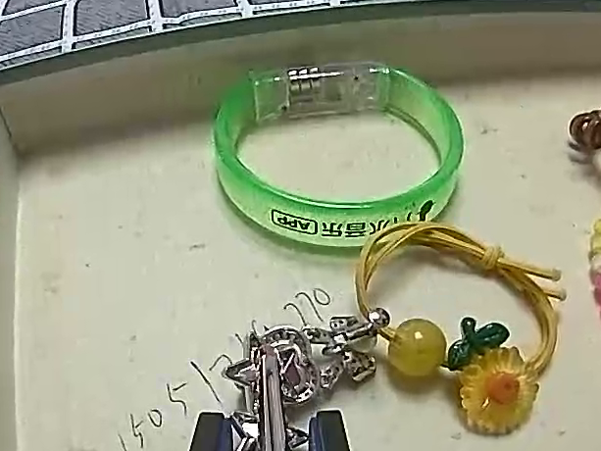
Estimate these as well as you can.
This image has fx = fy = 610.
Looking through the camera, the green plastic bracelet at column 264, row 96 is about 19 centimetres away.
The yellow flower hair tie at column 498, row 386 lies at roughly 13 centimetres from the camera.
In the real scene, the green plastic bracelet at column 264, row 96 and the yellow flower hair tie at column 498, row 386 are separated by 12 centimetres, point to point.
